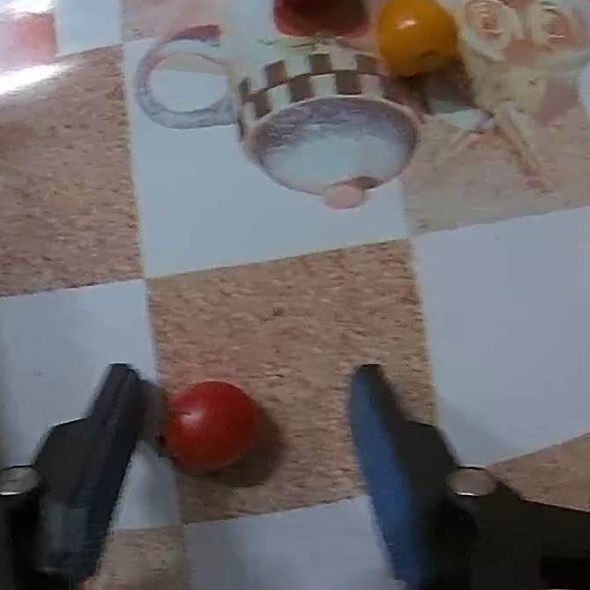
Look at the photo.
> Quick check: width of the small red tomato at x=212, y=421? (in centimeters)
2.1
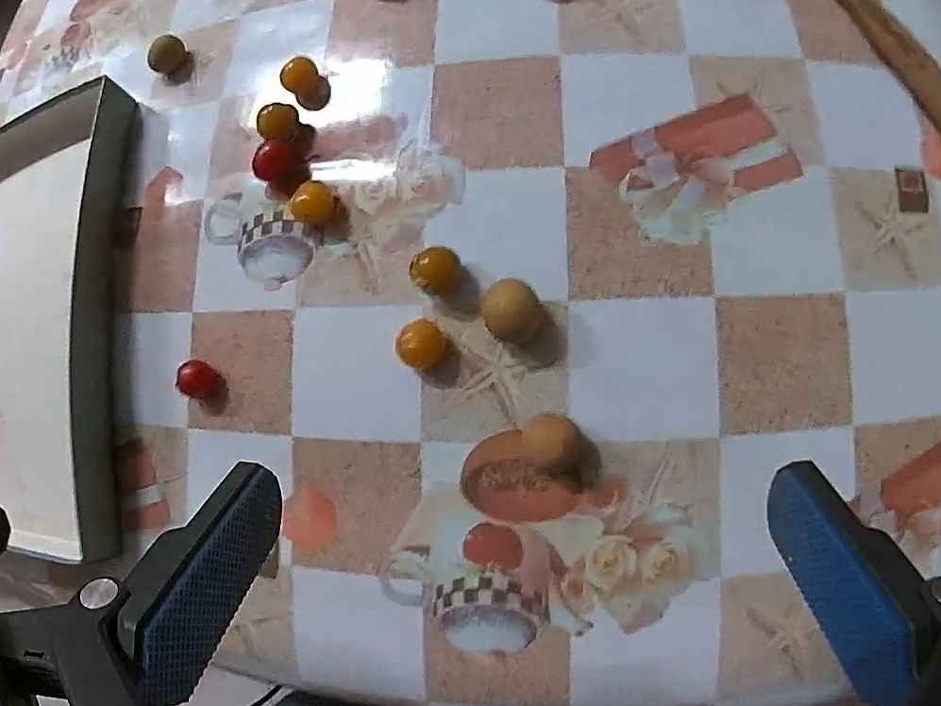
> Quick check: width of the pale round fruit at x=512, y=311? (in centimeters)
2.4
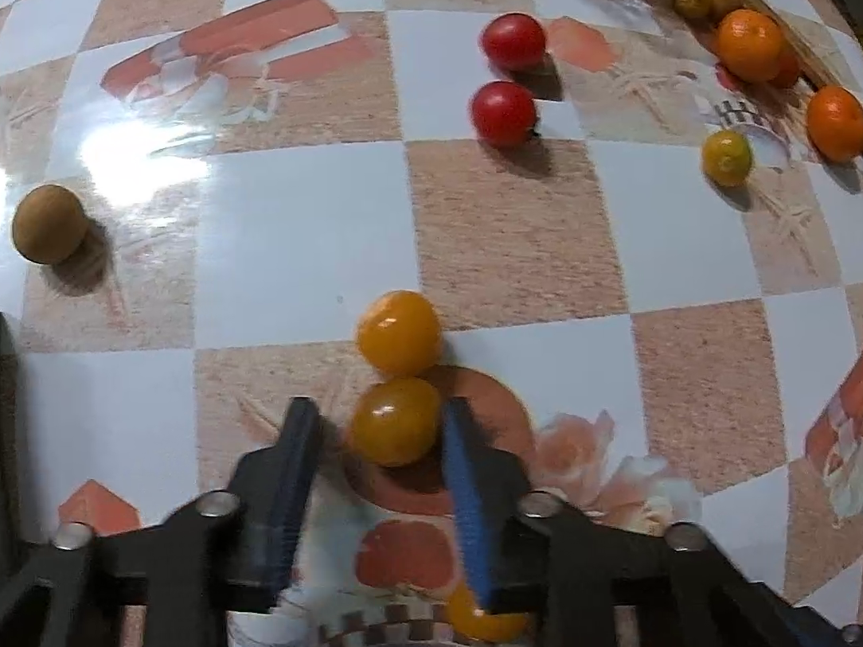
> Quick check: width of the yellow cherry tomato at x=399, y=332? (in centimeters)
2.2
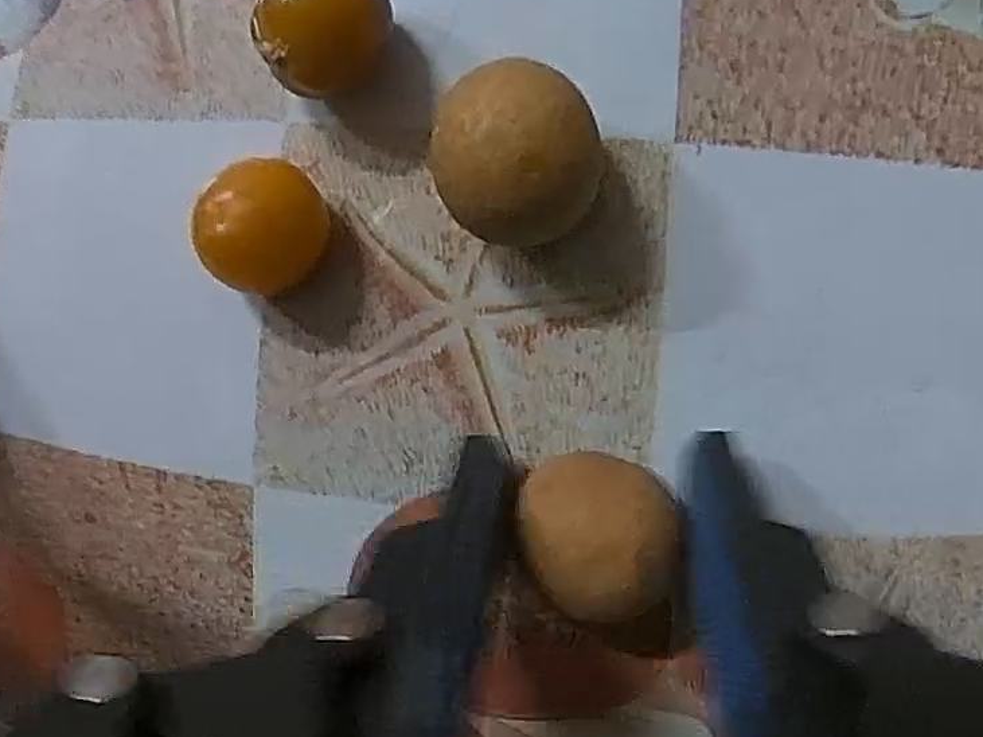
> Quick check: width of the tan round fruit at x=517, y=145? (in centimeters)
2.4
